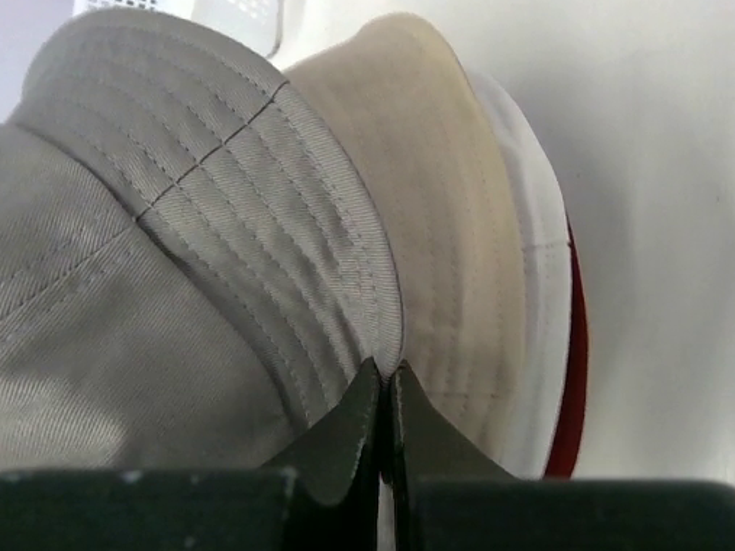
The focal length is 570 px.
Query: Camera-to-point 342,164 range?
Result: 15.0 cm.
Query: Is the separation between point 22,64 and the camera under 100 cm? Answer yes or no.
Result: Yes.
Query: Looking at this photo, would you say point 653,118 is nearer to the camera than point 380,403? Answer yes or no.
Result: No.
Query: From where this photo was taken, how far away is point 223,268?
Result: 15.2 cm.
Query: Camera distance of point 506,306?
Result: 15.8 cm.
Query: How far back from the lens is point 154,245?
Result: 15.1 cm.
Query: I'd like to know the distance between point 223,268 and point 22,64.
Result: 78.9 cm.
